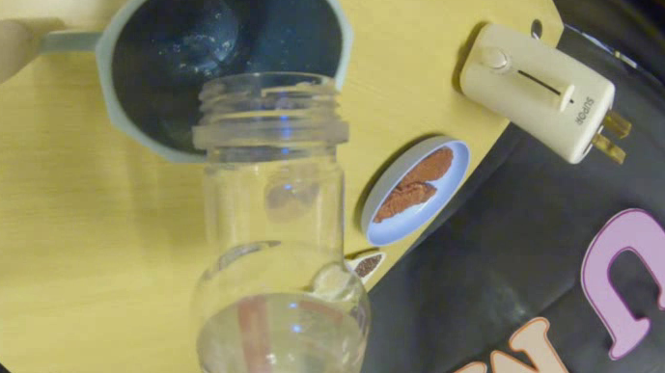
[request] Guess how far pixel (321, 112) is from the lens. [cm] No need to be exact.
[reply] Looks like 8 centimeters.
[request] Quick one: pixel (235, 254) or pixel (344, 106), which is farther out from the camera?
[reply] It's pixel (344, 106).
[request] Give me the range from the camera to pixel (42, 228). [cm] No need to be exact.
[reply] Maybe 17 centimeters.
